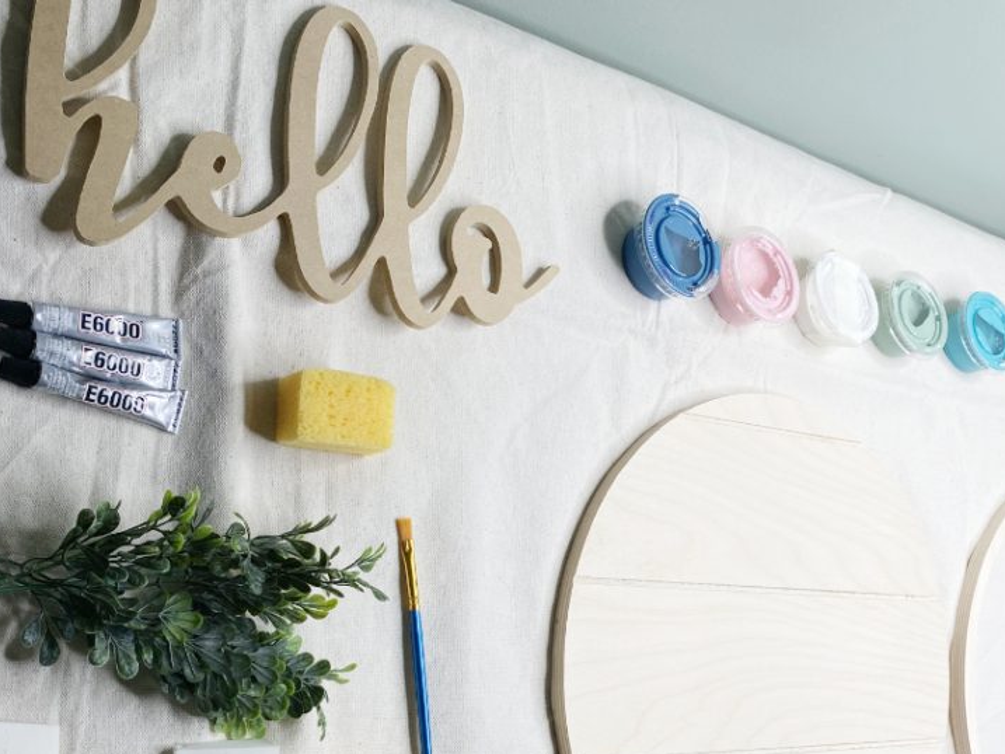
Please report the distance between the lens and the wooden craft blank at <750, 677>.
~0.924 meters.

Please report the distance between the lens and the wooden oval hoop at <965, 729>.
~1.026 meters.

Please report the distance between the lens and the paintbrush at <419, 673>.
~0.809 meters.

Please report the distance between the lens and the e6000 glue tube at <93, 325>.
~0.739 meters.

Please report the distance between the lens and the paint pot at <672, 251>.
~0.928 meters.

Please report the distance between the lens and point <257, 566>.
~0.736 meters.

